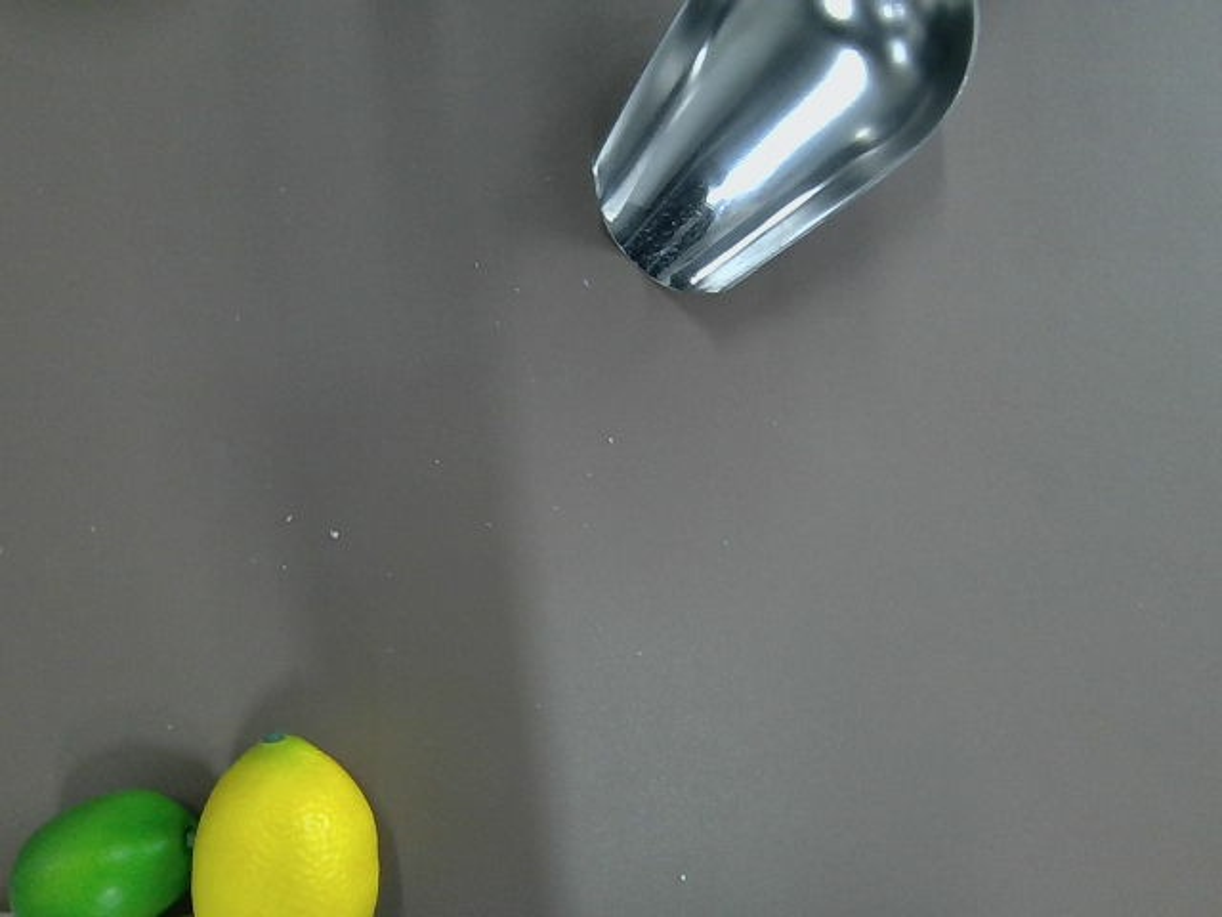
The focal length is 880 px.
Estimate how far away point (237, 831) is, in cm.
31.3
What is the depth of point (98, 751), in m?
0.369
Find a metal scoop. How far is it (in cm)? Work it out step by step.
Pixel: (770, 109)
Edges: (604, 146), (917, 146)
Size in pixels = 917 - 604 = 313 px
Real size ≈ 11.2 cm
Distance = focal length * real size / size in pixels = 880 * 11.2 / 313 = 31.5 cm
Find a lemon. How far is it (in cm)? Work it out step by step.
Pixel: (287, 839)
Edges: (199, 825), (375, 825)
Size in pixels = 375 - 199 = 176 px
Real size ≈ 6.2 cm
Distance = focal length * real size / size in pixels = 880 * 6.2 / 176 = 31.0 cm
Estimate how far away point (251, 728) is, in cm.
36.6
